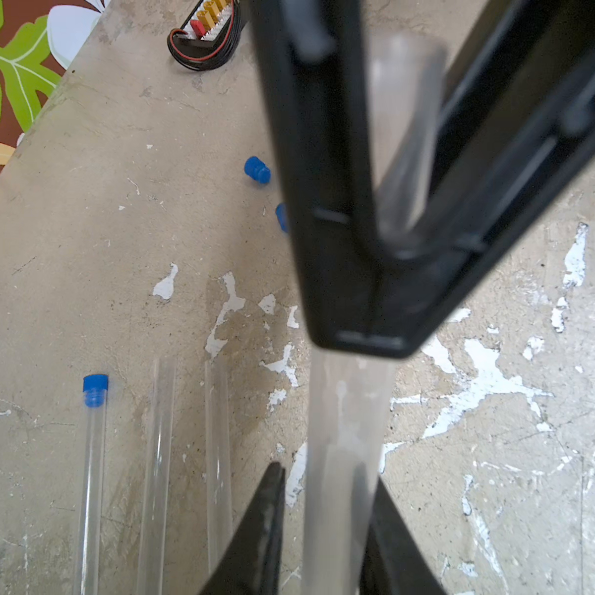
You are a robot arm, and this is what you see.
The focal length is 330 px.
The straight-line distance between the gripper tips and the loose stopper at [257, 170] is 24.3 centimeters.
The lateral correction needed for the blue stopper at [95, 388] is to the left.
The gripper's remaining advance to be level with the blue stopper at [95, 388] is 13.0 centimeters.
